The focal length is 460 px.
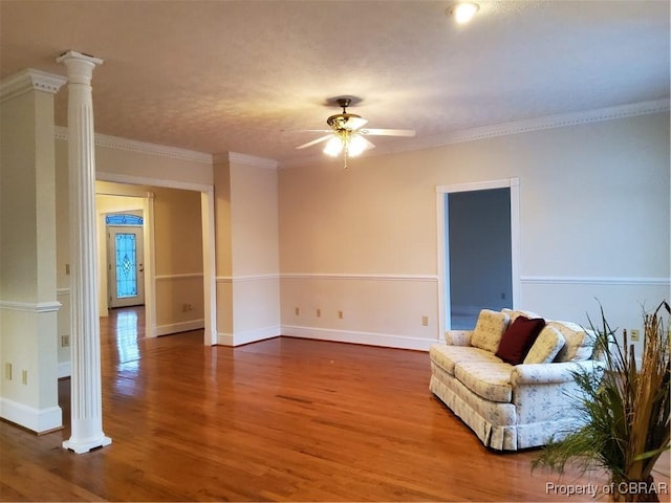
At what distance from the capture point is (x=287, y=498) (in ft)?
8.30

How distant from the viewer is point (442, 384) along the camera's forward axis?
12.9 ft

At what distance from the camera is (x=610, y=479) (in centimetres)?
155

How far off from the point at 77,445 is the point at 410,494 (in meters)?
2.25

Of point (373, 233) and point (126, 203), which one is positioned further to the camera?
point (126, 203)

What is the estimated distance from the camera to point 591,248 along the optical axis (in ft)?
16.2

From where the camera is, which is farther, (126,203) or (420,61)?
(126,203)

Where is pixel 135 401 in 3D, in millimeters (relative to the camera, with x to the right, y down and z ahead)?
(-1818, 1369, 4227)

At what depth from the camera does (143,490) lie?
8.61 ft

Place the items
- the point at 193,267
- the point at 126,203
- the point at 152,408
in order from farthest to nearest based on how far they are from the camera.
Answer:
the point at 126,203
the point at 193,267
the point at 152,408

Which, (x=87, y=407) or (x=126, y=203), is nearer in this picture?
(x=87, y=407)

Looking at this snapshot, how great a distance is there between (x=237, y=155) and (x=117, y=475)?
4666mm

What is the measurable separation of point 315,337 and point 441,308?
2.11 m

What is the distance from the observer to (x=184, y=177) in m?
6.38

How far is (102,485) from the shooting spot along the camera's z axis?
270 centimetres

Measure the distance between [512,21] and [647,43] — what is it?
1.15 m

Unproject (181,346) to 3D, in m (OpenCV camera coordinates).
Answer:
(-2.22, 1.37, 6.72)

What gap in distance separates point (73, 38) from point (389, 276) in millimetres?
4456

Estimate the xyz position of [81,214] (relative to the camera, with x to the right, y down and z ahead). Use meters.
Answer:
(-1.74, -0.26, 3.18)

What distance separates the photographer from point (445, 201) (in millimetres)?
5855

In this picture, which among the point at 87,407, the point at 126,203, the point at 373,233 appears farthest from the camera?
the point at 126,203

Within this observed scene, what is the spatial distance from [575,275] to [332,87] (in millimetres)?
3274

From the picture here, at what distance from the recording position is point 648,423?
4.69 feet
